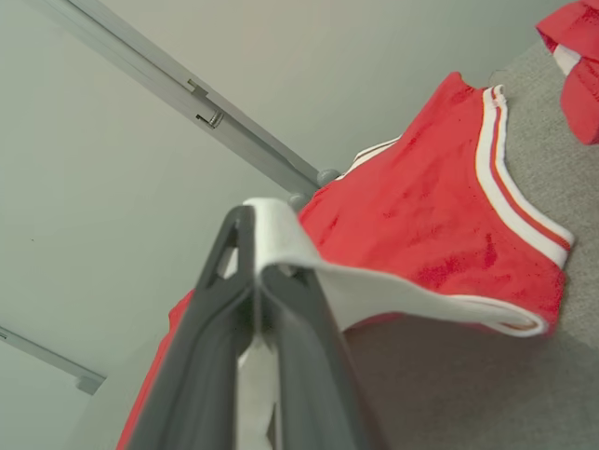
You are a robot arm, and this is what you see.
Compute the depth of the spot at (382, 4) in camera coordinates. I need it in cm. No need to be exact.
approx. 54 centimeters
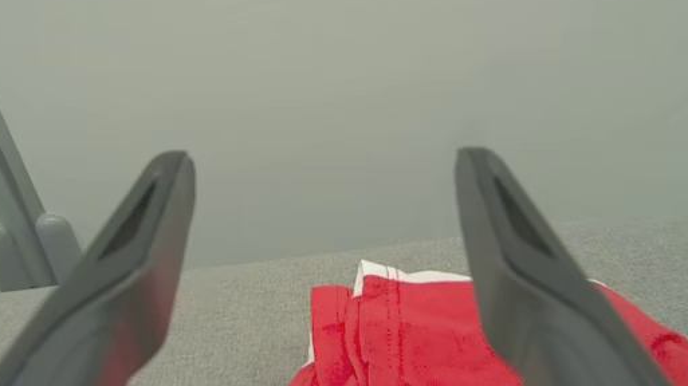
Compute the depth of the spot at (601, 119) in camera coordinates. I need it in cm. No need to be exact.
approx. 63 centimeters
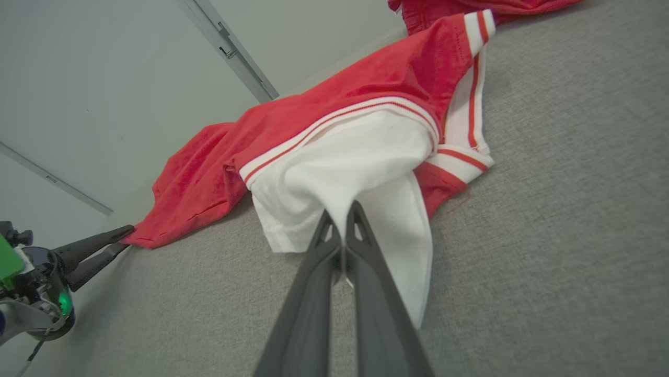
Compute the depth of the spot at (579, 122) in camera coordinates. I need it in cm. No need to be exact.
approx. 13 centimeters
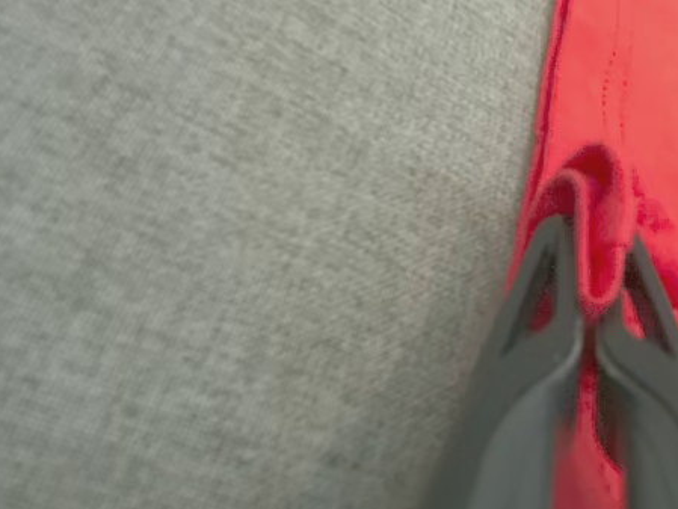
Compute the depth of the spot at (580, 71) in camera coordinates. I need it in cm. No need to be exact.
approx. 13 centimeters
